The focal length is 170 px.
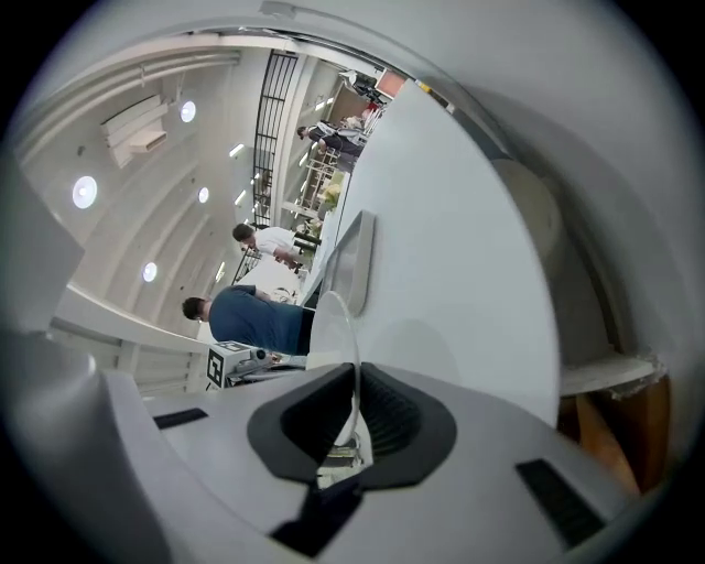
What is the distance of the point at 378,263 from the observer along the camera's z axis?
280mm

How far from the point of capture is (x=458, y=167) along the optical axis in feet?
0.494

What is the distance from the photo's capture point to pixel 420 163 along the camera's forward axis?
231 mm

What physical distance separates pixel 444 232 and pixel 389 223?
0.140 meters

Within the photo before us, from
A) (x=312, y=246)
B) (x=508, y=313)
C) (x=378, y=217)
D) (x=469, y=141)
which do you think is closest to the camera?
(x=508, y=313)

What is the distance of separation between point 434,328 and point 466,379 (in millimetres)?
52

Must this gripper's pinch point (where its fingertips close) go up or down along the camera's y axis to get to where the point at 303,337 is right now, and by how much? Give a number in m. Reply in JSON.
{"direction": "down", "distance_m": 0.396}

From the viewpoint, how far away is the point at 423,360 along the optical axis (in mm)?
140

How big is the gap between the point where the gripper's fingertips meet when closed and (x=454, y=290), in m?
0.104

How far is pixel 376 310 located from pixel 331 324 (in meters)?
0.112

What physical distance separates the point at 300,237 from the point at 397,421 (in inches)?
45.24

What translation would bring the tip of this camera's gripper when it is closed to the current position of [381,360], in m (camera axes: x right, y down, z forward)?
(0.039, 0.048, 0.093)

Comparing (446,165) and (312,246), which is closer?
(446,165)

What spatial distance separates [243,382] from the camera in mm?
206

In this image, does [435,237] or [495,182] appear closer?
[495,182]

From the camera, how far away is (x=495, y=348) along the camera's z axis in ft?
0.276

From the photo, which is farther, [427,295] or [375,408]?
[427,295]

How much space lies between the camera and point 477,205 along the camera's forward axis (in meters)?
0.123

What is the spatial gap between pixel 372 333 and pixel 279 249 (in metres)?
1.306

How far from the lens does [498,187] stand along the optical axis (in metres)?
0.103

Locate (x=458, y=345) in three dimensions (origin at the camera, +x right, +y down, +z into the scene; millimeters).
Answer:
(78, 49, 111)

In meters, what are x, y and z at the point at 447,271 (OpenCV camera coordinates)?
(0.084, -0.009, 0.143)

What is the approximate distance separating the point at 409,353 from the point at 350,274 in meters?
0.256

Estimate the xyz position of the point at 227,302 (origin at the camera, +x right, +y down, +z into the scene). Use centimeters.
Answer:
(-97.4, 15.9, 107.3)

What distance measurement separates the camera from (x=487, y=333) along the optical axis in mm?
93

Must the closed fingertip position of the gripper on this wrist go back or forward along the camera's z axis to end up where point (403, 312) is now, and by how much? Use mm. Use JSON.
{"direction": "forward", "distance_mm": 81}

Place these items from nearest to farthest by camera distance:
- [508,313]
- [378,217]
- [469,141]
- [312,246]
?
[508,313] → [469,141] → [378,217] → [312,246]
